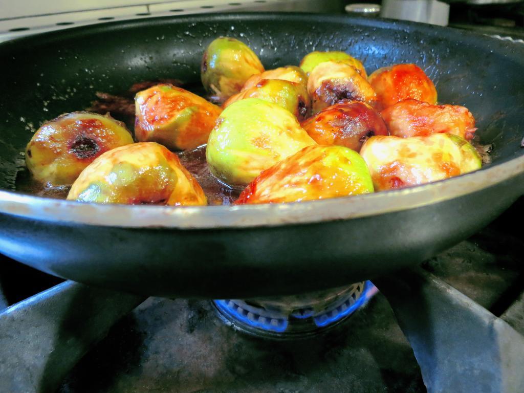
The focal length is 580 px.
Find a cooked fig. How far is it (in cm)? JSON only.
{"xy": [311, 177], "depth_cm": 21.6}
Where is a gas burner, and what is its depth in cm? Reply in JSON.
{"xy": [295, 310], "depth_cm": 27.5}
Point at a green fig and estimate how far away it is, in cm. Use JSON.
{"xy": [252, 139], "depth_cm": 25.6}
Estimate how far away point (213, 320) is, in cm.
27.8
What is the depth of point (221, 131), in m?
0.263
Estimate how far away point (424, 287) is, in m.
0.243
